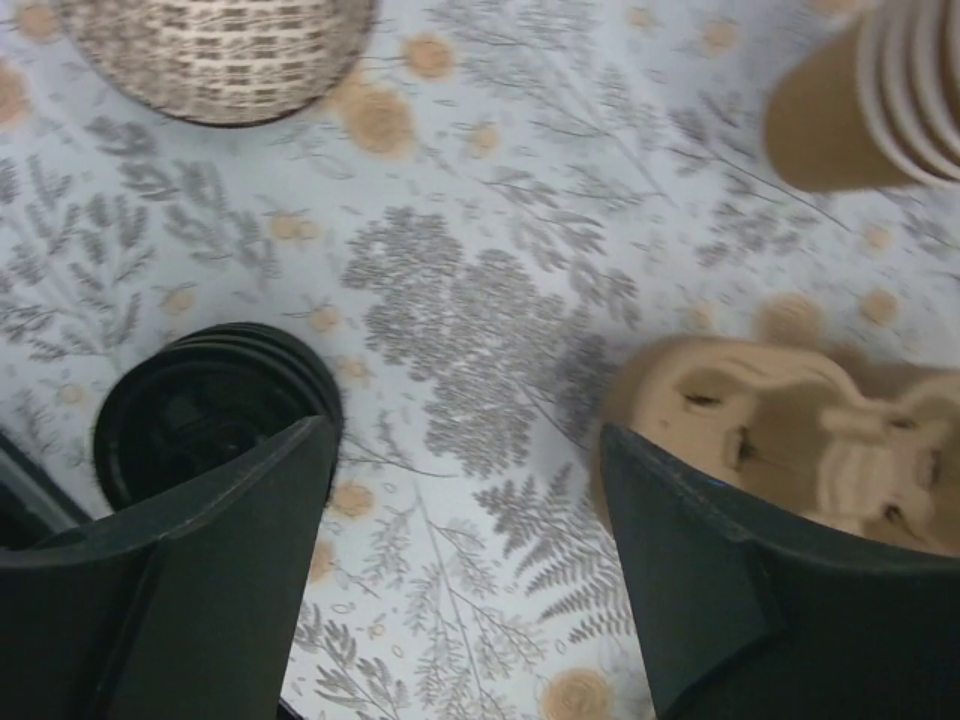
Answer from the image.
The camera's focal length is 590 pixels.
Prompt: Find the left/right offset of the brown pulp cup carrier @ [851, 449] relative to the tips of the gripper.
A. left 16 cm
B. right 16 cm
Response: B. right 16 cm

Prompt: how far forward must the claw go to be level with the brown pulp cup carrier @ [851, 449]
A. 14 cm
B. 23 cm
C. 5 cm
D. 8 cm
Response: C. 5 cm

